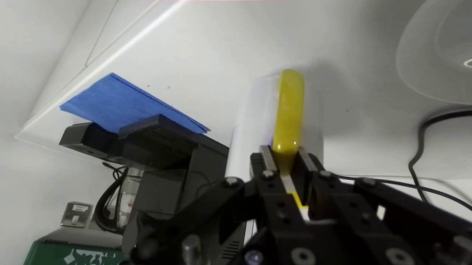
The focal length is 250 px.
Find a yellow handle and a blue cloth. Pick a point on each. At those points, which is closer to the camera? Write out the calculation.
Yellow handle: at (289, 110), depth ≈ 16.0 cm
Blue cloth: at (129, 101), depth ≈ 41.8 cm
Comparison: 16.0 < 41.8
Answer: yellow handle
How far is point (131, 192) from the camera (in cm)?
87.4
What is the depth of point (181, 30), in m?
0.249
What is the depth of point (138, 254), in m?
0.079
